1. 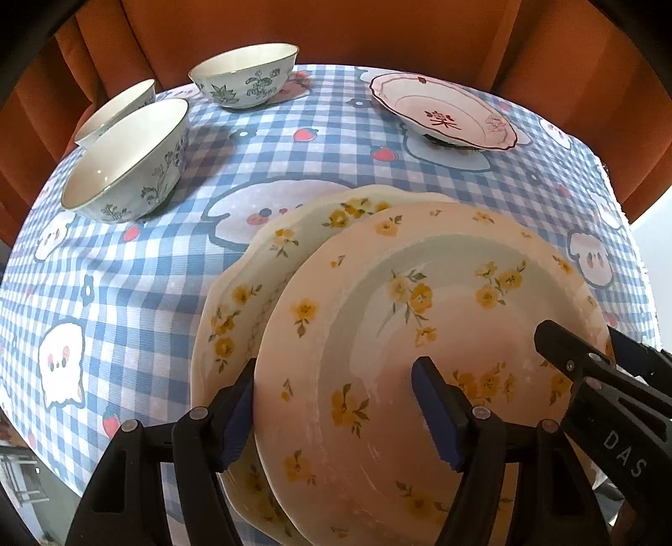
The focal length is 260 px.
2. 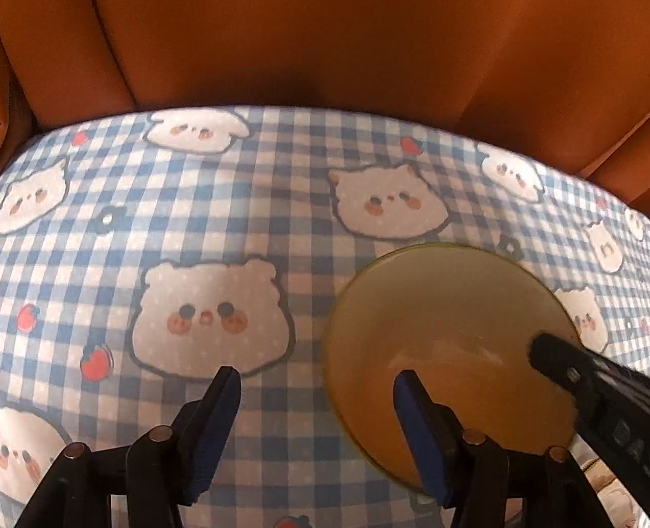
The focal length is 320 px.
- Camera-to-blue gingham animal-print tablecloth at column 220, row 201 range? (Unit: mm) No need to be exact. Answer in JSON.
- {"result_mm": 221}
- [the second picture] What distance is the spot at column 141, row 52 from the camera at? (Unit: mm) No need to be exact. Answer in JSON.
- {"result_mm": 202}
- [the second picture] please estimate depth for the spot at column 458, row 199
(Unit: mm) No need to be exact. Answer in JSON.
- {"result_mm": 267}
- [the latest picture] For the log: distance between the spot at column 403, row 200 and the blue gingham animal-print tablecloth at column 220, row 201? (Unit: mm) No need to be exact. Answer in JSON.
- {"result_mm": 145}
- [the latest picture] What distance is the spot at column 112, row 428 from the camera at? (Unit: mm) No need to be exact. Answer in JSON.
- {"result_mm": 134}
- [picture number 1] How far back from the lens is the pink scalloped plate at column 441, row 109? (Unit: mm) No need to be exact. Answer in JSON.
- {"result_mm": 249}
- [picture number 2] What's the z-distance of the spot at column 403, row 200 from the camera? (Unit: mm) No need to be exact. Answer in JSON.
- {"result_mm": 252}
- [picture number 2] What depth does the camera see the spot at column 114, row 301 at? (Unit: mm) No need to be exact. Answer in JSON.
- {"result_mm": 171}
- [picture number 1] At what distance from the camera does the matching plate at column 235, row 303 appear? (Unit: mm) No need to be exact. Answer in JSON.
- {"result_mm": 118}
